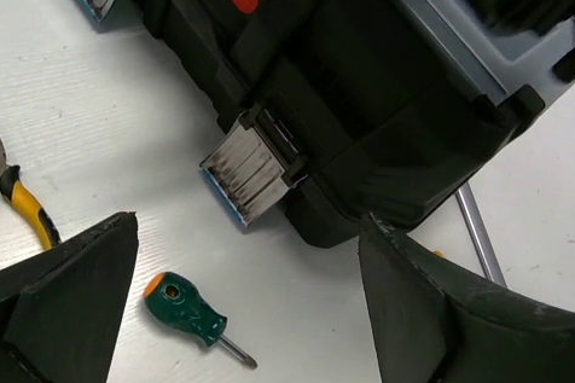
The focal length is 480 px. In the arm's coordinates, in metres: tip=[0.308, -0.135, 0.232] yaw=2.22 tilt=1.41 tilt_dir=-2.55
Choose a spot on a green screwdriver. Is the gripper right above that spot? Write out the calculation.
Green screwdriver: at (173, 300)
Where the gripper would land: (138, 339)
Error right in the image ~ 0.015 m
Error up in the image ~ 0.021 m
Image right, in the arm's axes = (cos(yaw), sin(yaw)) = (cos(2.22), sin(2.22)) = (-0.605, 0.797)
Image up, in the arm's axes = (-sin(yaw), cos(yaw)) = (-0.797, -0.605)
Move = error right * image right + error up * image up = 0.015 * (-0.605, 0.797) + 0.021 * (-0.797, -0.605) = (-0.026, -0.001) m
Target = tip + move = (0.308, -0.135) + (-0.026, -0.001) = (0.282, -0.136) m
Distance to move = sqrt((-0.026)**2 + (-0.001)**2) = 0.026 m
Lined up (within 0.02 m)? 0.026 >= 0.02, so no
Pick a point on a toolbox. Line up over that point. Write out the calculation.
Toolbox: at (350, 69)
Where the gripper would land: (138, 339)
Error right in the image ~ 0.076 m
Error up in the image ~ 0.126 m
Image right, in the arm's axes = (cos(yaw), sin(yaw)) = (cos(2.22), sin(2.22)) = (-0.605, 0.797)
Image up, in the arm's axes = (-sin(yaw), cos(yaw)) = (-0.797, -0.605)
Move = error right * image right + error up * image up = 0.076 * (-0.605, 0.797) + 0.126 * (-0.797, -0.605) = (-0.146, -0.016) m
Target = tip + move = (0.308, -0.135) + (-0.146, -0.016) = (0.162, -0.151) m
Distance to move = sqrt((-0.146)**2 + (-0.016)**2) = 0.147 m
Lined up to begin with (within 0.02 m)? 0.147 >= 0.02, so no
